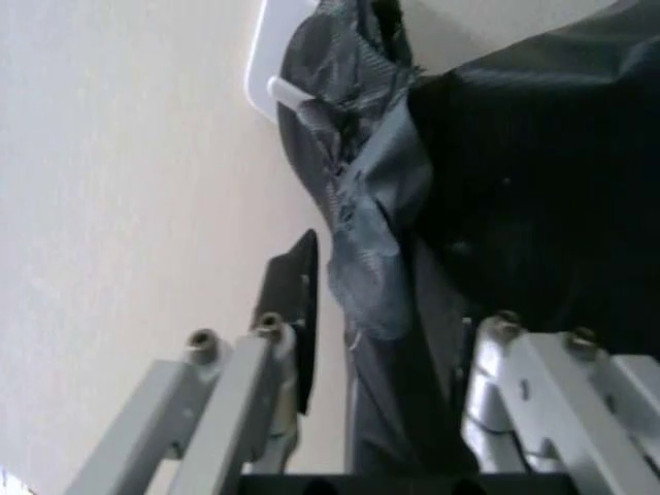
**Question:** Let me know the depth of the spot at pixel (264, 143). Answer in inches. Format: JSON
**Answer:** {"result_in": 7.7}

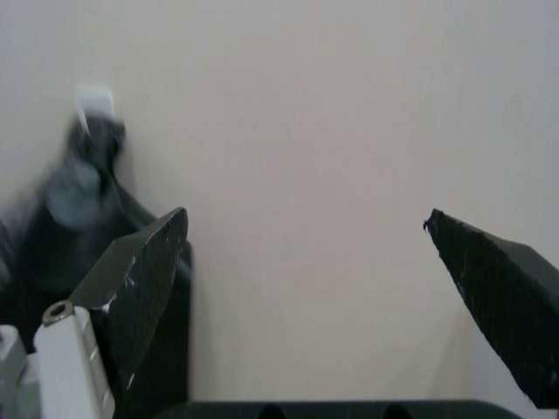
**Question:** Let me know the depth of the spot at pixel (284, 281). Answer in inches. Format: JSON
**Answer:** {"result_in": 18.0}

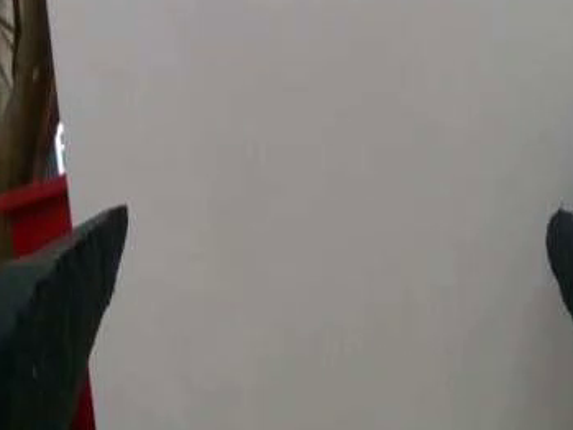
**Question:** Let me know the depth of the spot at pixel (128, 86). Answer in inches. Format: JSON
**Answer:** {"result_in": 18.9}

